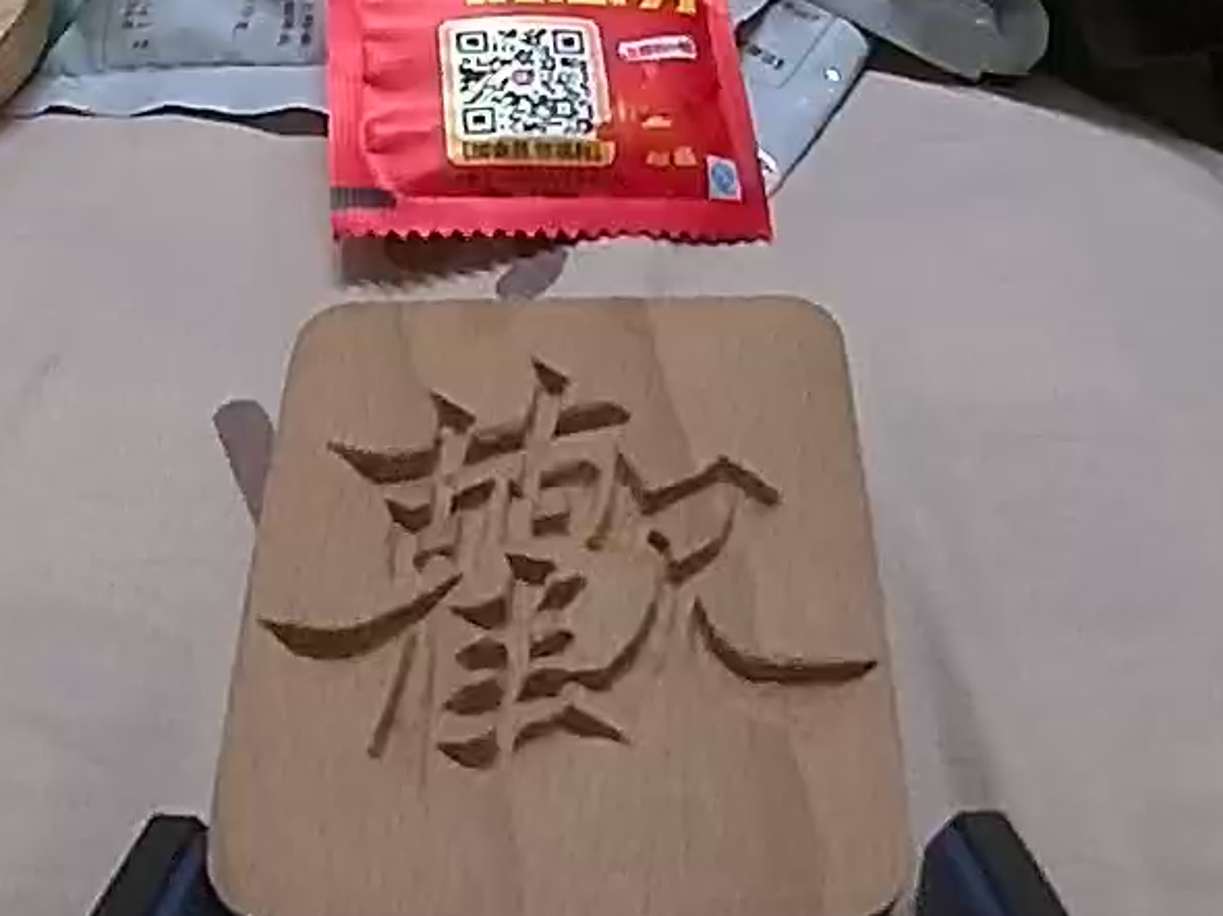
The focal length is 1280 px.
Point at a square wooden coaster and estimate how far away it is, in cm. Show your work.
Position in the image: (560, 670)
Edges: (241, 633), (886, 633)
Span in pixels = 886 - 241 = 645 px
Physical span ≈ 6.2 cm
Distance = focal length · physical span / span in pixels = 1280 · 6.2 / 645 = 12.3 cm
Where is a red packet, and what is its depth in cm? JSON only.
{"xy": [527, 63], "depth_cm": 17.7}
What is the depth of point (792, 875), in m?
0.106
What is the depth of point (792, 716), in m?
0.115
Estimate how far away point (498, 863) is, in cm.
10.7
